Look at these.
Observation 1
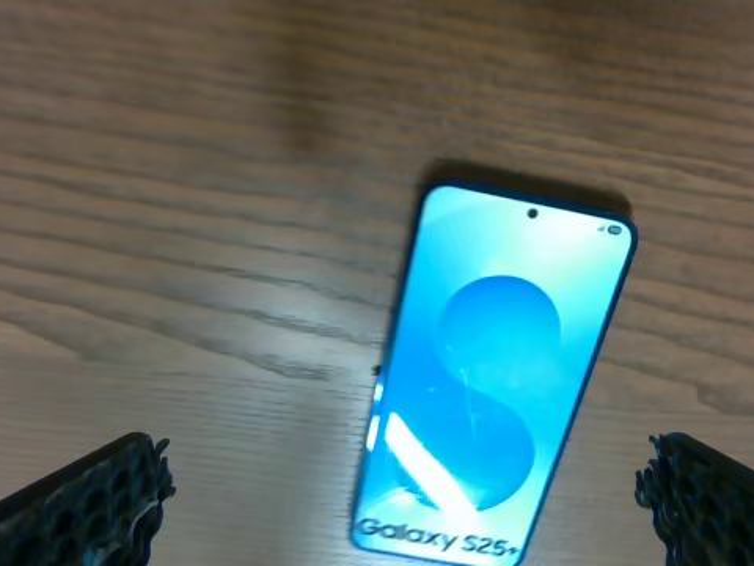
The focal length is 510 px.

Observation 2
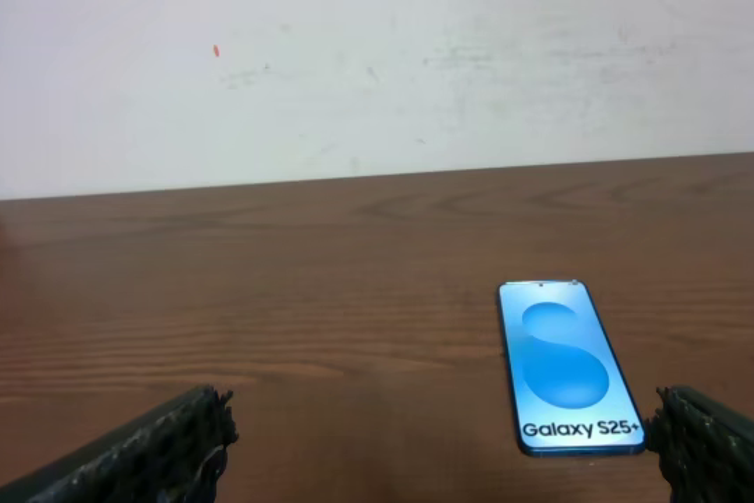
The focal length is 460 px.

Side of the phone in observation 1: right.
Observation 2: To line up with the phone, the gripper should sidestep right.
